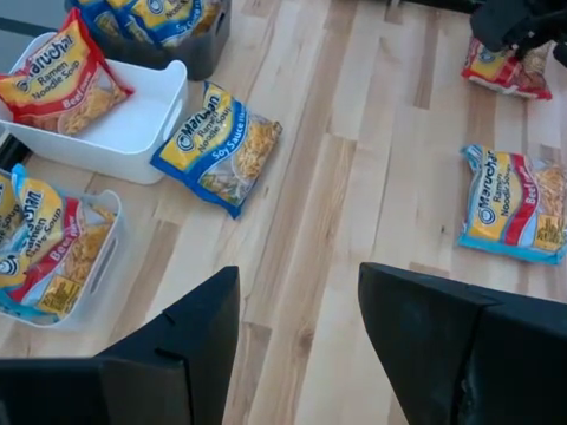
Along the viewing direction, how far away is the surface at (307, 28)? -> About 598 mm
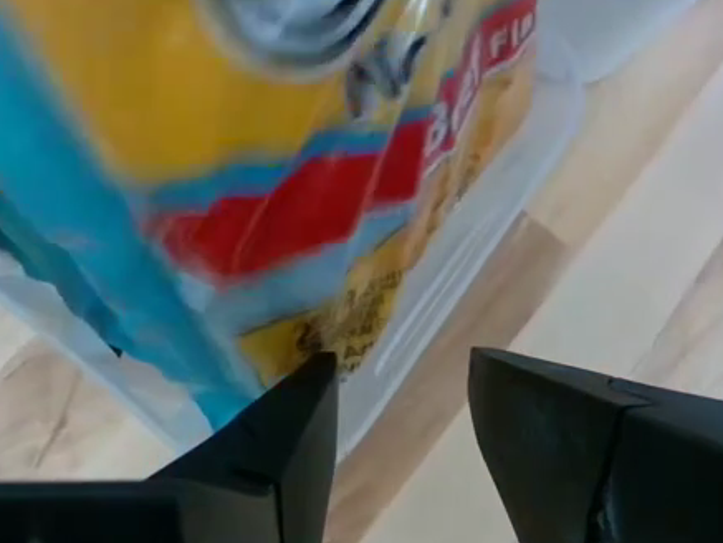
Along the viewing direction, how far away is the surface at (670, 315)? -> About 215 mm
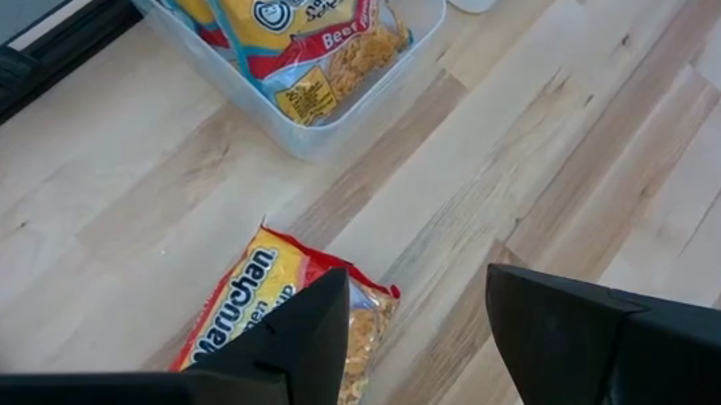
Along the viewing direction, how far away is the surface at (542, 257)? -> About 330 mm
